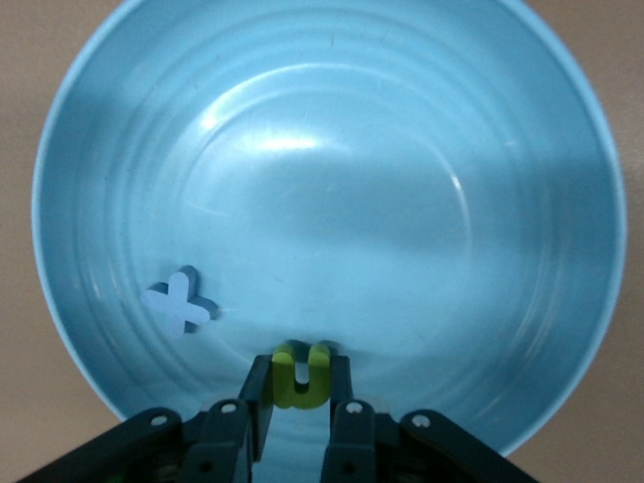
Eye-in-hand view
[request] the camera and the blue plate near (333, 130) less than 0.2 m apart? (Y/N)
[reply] Y
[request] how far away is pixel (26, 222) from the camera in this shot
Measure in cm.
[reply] 17 cm
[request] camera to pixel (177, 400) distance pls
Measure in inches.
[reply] 7 in
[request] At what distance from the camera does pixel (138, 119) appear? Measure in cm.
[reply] 14 cm
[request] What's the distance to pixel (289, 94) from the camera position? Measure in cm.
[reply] 14 cm
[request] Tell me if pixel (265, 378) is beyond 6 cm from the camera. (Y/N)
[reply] Y
